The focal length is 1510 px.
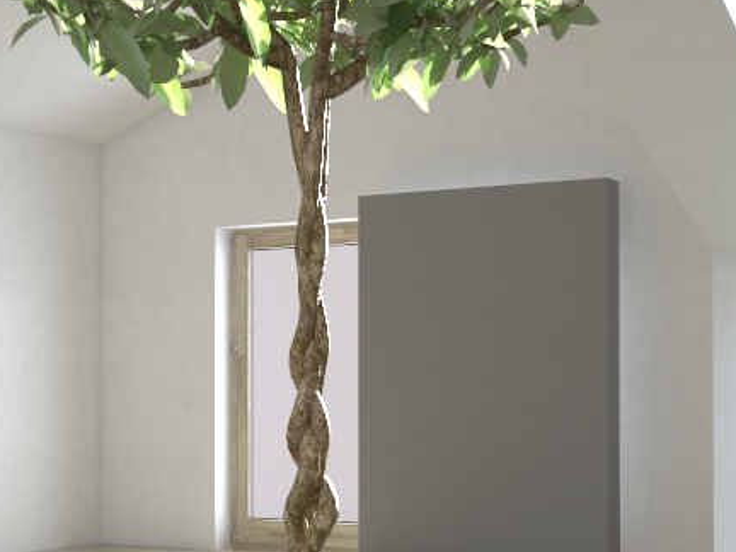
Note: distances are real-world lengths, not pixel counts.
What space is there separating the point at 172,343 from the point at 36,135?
5.38 ft

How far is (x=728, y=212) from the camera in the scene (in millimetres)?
7005

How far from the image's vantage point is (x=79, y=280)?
34.2ft

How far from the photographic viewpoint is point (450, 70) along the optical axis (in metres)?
9.36

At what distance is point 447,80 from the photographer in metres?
9.37

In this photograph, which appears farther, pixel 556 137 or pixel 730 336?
pixel 556 137

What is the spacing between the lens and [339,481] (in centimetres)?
980

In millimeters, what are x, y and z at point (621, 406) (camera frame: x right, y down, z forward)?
(1458, 752, 8658)

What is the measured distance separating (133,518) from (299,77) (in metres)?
9.09

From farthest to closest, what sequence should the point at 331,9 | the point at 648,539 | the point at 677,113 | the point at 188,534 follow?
the point at 188,534 > the point at 648,539 > the point at 677,113 > the point at 331,9

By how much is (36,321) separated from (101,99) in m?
1.52

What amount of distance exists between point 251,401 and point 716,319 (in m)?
3.80

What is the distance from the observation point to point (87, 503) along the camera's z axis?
1039 centimetres

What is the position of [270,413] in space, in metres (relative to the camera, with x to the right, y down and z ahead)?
(-0.66, 0.92, 10.10)

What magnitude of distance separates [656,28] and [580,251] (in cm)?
285

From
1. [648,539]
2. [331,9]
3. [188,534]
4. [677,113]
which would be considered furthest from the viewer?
[188,534]

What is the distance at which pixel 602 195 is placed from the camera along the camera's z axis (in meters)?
8.47

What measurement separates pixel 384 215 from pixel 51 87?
2265 mm

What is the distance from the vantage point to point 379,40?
143 centimetres

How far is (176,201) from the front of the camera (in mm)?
10337

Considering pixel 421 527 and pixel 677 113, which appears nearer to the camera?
pixel 677 113

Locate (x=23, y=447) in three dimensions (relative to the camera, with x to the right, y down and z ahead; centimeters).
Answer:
(-225, 112, 986)

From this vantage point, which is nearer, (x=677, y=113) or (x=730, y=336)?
(x=677, y=113)
